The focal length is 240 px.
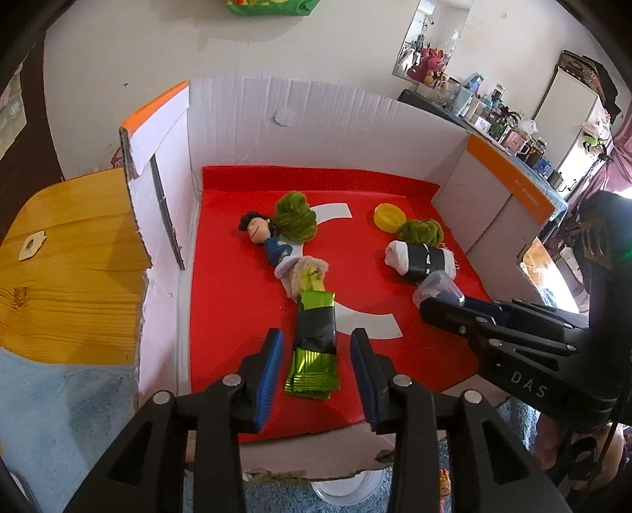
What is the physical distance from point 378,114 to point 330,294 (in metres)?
0.165

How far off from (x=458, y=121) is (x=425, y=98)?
0.277 metres

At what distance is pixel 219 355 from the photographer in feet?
0.408

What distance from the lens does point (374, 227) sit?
21.9 centimetres

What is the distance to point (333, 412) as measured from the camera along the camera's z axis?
4.55 inches

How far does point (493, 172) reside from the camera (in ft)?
0.586

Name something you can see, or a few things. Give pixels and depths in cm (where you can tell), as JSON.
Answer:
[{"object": "small doll", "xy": [268, 240], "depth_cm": 16.4}, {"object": "wooden table", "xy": [67, 272]}, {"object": "white cardboard box", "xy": [323, 114], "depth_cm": 17.0}, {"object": "blue towel", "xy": [52, 414]}]

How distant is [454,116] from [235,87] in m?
1.084

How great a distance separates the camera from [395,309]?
16.8 centimetres

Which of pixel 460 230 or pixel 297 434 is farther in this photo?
pixel 460 230

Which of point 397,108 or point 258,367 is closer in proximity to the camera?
point 258,367

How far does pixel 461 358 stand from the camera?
0.489 ft

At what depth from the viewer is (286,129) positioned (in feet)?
0.570

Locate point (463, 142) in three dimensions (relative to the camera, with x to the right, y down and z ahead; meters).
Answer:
(0.161, -0.144, 0.201)

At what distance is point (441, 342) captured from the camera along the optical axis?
0.156 metres

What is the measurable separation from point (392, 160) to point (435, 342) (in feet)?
0.578

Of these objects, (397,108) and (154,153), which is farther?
(397,108)

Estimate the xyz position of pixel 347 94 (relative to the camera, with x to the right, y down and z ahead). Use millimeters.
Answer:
(25, -148, 159)
